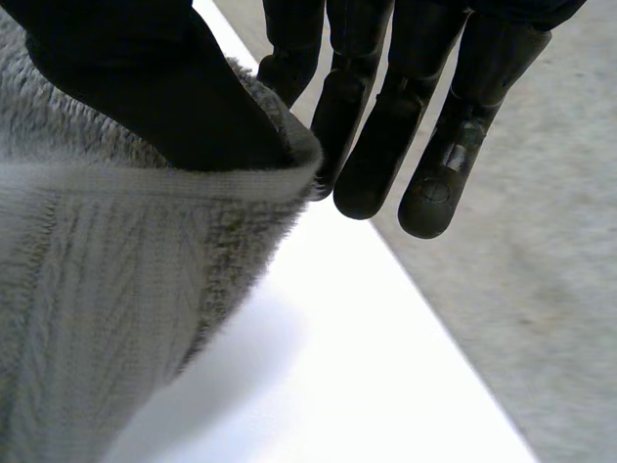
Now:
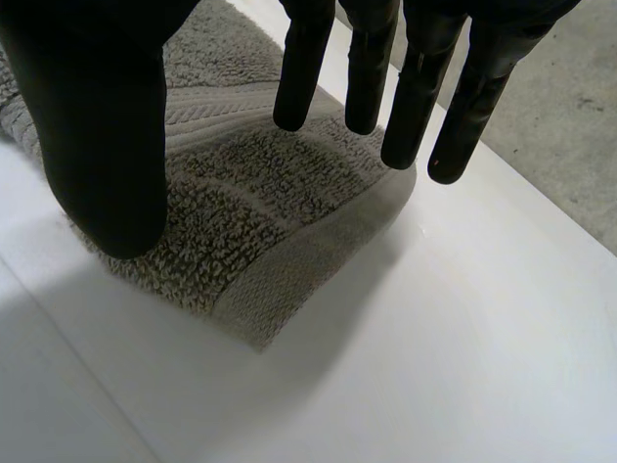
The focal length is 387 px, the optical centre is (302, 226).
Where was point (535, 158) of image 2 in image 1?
[481, 350]
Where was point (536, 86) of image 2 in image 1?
[490, 296]
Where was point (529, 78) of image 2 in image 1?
[486, 288]
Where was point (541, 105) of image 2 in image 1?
[492, 312]
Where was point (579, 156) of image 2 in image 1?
[515, 362]
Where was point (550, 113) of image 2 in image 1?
[497, 320]
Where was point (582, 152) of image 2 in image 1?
[518, 360]
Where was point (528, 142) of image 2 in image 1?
[478, 336]
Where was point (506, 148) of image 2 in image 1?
[459, 335]
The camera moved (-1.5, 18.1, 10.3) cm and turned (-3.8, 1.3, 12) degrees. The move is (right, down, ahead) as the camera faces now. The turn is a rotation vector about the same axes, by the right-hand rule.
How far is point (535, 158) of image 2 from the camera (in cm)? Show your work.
Same point in image 1: (481, 350)
Lens distortion: small
With the camera's turn undone = (481, 350) rotated by (3.8, -1.3, -12) degrees = (486, 284)
Parallax in y = 284 - 158 = 126 px
Pixels from centre = 284 - 226 = 58 px
Depth = (focal length * move down - pixels from centre * move ahead) / parallax = (387 * 18.1 - 58 * 10.3) / 126 = (7004.7 - 597.4) / 126 = 6407.3 / 126 = 50.9 cm
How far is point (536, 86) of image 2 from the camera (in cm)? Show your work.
Same point in image 1: (490, 296)
Lens distortion: small
With the camera's turn undone = (490, 296) rotated by (3.8, -1.3, -12) degrees = (486, 231)
Parallax in y = 231 - 86 = 145 px
Pixels from centre = 231 - 226 = 5 px
Depth = (focal length * move down - pixels from centre * move ahead) / parallax = (387 * 18.1 - 5 * 10.3) / 145 = (7004.7 - 51.5) / 145 = 6953.2 / 145 = 48.0 cm
